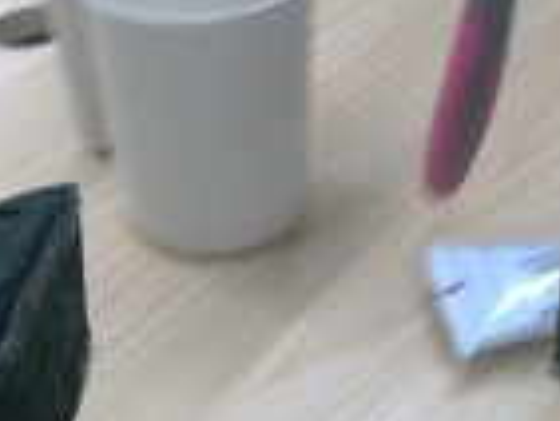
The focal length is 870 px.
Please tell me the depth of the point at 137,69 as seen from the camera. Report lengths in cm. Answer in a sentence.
Measured from the camera, the point at 137,69 is 25.8 cm away.
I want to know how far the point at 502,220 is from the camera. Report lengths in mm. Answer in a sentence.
The camera sees the point at 502,220 at a depth of 317 mm.
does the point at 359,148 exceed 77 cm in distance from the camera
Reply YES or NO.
NO
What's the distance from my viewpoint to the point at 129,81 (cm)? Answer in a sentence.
The camera is separated from the point at 129,81 by 26.4 cm.
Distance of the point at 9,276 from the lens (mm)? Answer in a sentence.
The estimated depth of the point at 9,276 from the camera is 79 mm.
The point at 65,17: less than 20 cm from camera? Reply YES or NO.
NO
